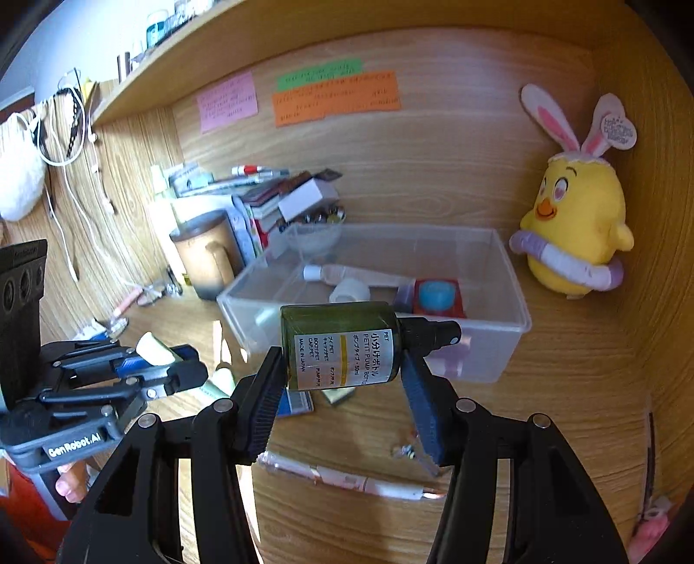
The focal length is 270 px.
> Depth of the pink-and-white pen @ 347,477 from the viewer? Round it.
about 15 cm
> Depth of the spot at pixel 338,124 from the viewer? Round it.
about 36 cm
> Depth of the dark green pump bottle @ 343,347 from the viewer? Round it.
about 11 cm
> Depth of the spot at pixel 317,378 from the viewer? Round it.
about 11 cm
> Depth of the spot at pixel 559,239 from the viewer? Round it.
about 21 cm
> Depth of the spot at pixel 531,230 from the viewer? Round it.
about 26 cm
